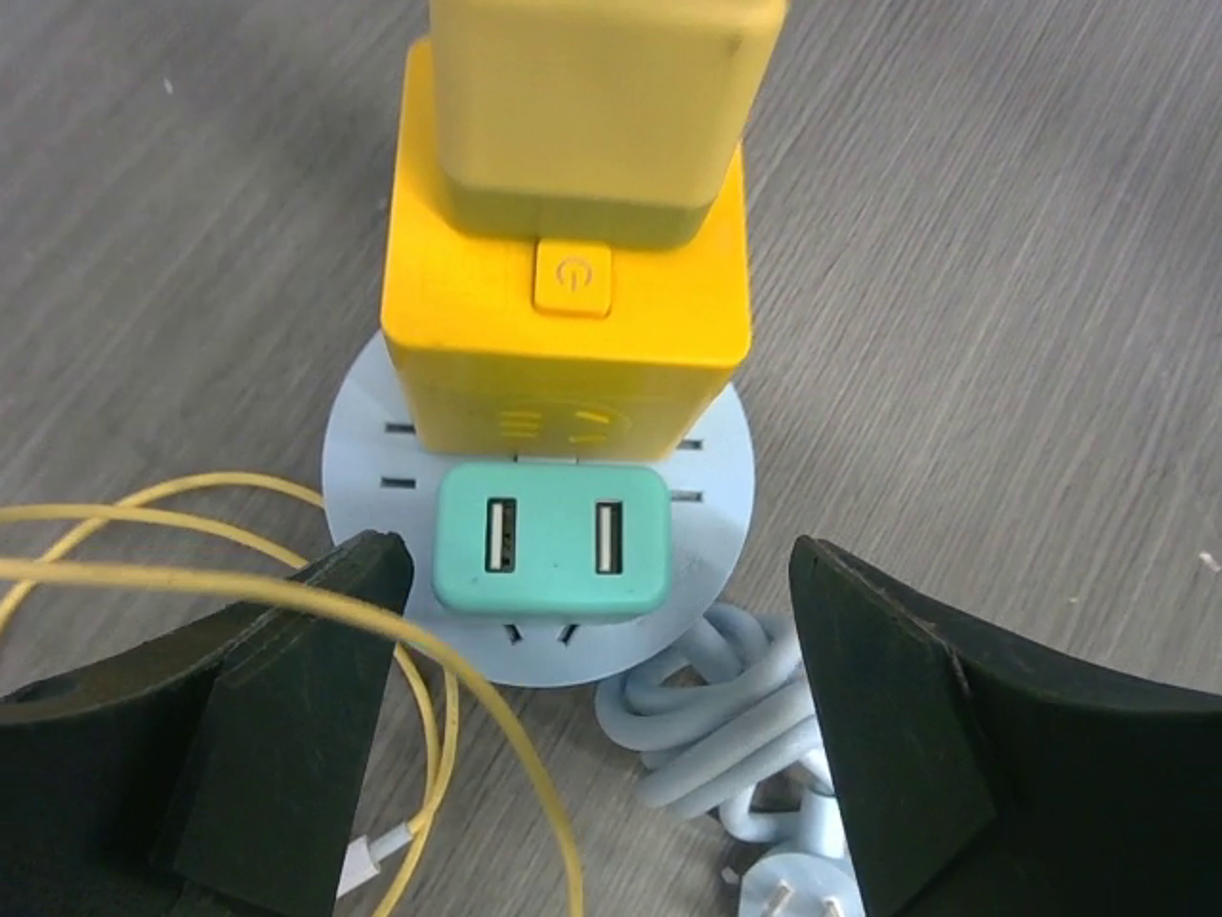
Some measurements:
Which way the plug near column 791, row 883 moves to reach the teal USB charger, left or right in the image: left.
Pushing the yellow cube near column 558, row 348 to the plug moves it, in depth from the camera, farther
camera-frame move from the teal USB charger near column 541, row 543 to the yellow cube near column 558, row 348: 3 millimeters to the right, 31 millimeters up and 8 millimeters back
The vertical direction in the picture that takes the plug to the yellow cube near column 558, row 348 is up.
